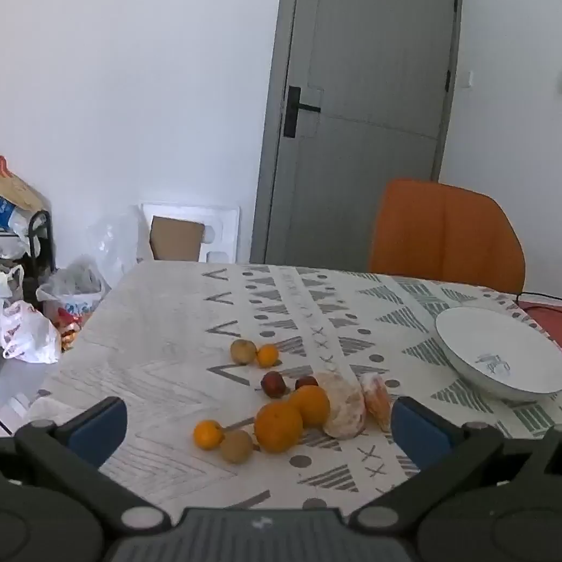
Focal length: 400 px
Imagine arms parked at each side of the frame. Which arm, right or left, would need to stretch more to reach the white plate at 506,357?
Left

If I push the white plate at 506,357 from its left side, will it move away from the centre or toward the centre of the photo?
Away from the centre

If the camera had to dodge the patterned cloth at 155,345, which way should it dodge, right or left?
Right

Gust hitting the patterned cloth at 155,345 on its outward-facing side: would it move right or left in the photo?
Right

